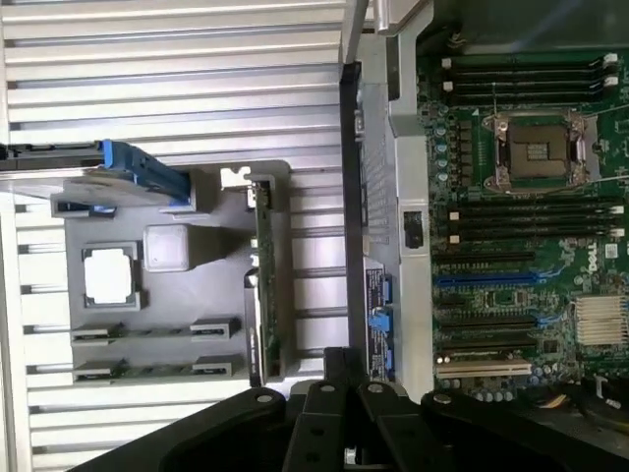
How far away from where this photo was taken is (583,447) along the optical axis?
79 mm

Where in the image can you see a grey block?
(167,247)

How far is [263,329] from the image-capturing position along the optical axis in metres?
0.30

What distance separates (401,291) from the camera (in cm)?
20.7

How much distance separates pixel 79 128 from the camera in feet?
1.24

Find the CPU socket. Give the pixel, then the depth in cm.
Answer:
[536,147], 35.4 cm

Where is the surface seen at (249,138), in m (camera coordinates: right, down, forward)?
(-0.063, -0.100, 0.376)

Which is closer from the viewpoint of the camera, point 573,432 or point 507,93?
point 573,432

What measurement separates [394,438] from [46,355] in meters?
0.41

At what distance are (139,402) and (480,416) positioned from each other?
14.82 inches

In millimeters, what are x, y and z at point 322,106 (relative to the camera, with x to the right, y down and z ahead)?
(9, -130, 375)

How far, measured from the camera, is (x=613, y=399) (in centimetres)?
34.7

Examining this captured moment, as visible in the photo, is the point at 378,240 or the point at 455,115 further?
the point at 455,115

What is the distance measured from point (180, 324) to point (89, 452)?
16.0 cm

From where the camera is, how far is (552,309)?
0.36 metres

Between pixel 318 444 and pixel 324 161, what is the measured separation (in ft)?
1.05

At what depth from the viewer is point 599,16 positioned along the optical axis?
30.1 centimetres

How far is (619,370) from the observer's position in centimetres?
36.0

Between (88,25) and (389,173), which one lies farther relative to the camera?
(88,25)
